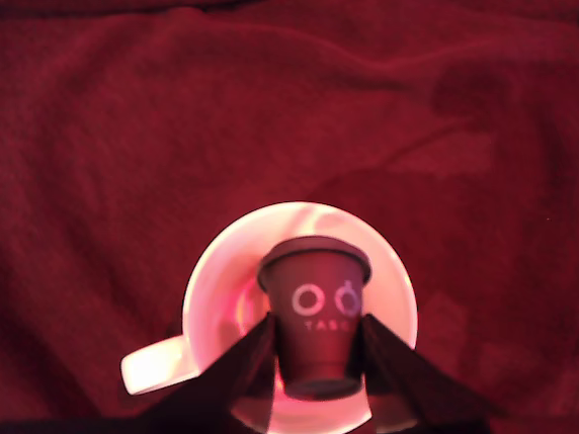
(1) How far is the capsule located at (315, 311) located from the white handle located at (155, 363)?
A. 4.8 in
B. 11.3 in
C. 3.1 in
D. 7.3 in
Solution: C.
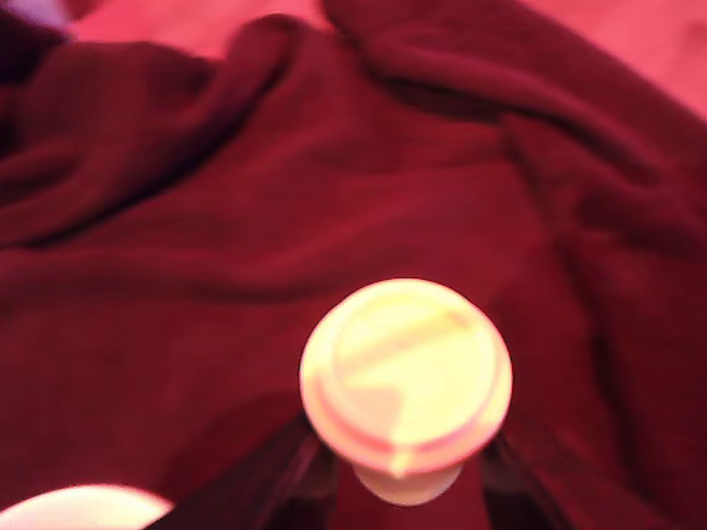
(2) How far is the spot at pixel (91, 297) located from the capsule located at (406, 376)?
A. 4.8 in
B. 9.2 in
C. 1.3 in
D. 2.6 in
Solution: B.
